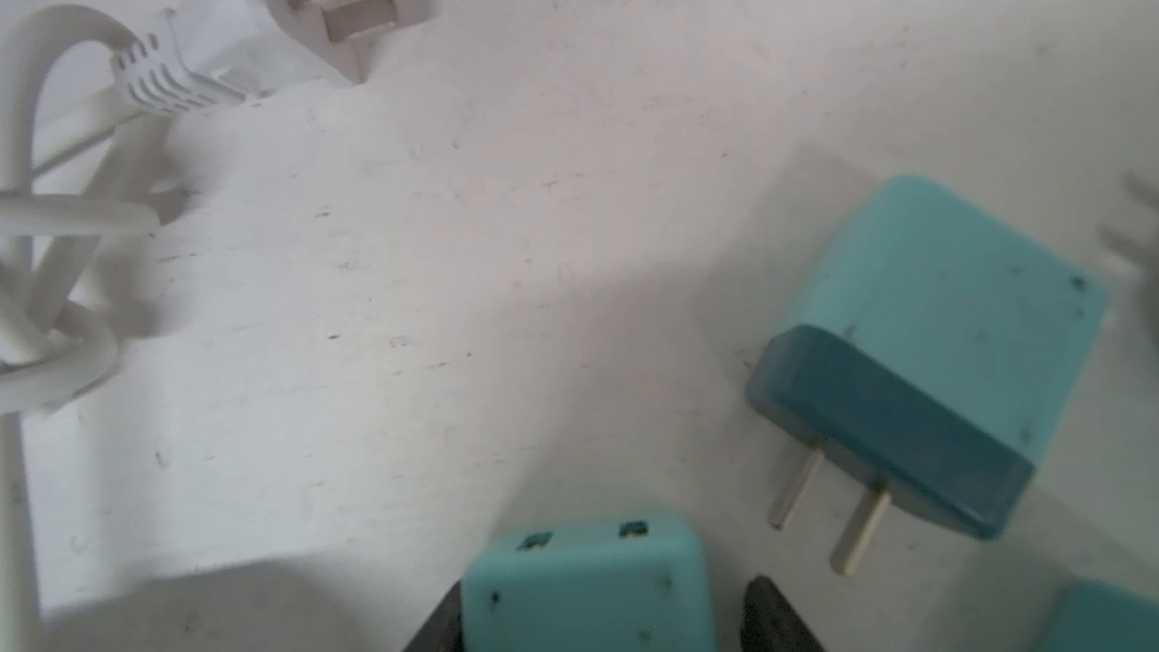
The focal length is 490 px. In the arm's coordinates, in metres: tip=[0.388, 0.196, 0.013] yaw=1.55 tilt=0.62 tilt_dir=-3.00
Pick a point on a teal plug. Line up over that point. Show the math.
Teal plug: at (588, 643)
Where the gripper would land: (606, 602)
Gap right in the picture ≈ -0.001 m
Gap up in the picture ≈ 0.003 m
Picture right, in the arm's axes = (cos(yaw), sin(yaw)) = (cos(1.55), sin(1.55)) = (0.021, 1.000)
Picture up, in the arm's axes = (-sin(yaw), cos(yaw)) = (-1.000, 0.021)
Move = gap right · picture right + gap up · picture up = -0.001 · (0.021, 1.000) + 0.003 · (-1.000, 0.021) = (-0.003, -0.001) m
New position = tip + move = (0.388, 0.196) + (-0.003, -0.001) = (0.385, 0.195) m
Distance to move = √((-0.003)² + (-0.001)²) = 0.003 m
Lined up to begin with (within 0.02 m)? 0.003 < 0.02, so yes
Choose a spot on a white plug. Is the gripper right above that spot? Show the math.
White plug: at (297, 12)
Where the gripper would land: (606, 602)
Gap right in the picture ≈ -0.058 m
Gap up in the picture ≈ 0.107 m
Picture right, in the arm's axes = (cos(yaw), sin(yaw)) = (cos(1.55), sin(1.55)) = (0.021, 1.000)
Picture up, in the arm's axes = (-sin(yaw), cos(yaw)) = (-1.000, 0.021)
Move = gap right · picture right + gap up · picture up = -0.058 · (0.021, 1.000) + 0.107 · (-1.000, 0.021) = (-0.108, -0.056) m
New position = tip + move = (0.388, 0.196) + (-0.108, -0.056) = (0.280, 0.140) m
Distance to move = √((-0.108)² + (-0.056)²) = 0.122 m
Lined up (within 0.02 m)? 0.122 ≥ 0.02, so no
